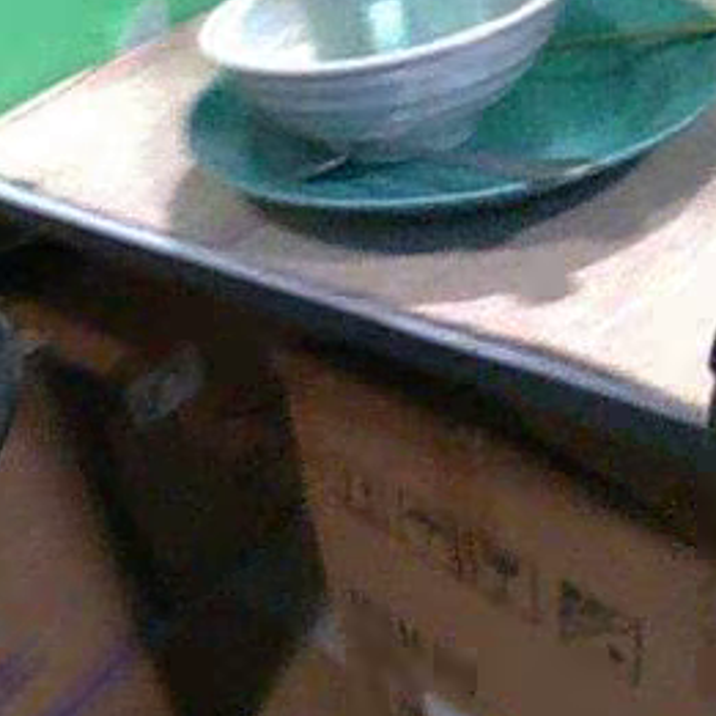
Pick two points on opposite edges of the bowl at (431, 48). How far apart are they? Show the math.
Actual size ≈ 12.2 cm
Edges: (235, 90), (555, 22)
Size in pixels = √((555 − 235)² + (90 − 22)²) = 327 px
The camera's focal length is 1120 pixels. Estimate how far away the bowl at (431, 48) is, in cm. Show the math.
Distance from the camera = focal length × actual size / size in pixels = 1120 × 12.2 / 327 = 41.8 cm
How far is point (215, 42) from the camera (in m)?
0.45
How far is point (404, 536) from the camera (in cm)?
68.6
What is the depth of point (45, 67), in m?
0.62
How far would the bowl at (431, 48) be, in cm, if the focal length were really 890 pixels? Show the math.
Distance from the camera = focal length × actual size / size in pixels = 890 × 12.2 / 327 = 33.2 cm
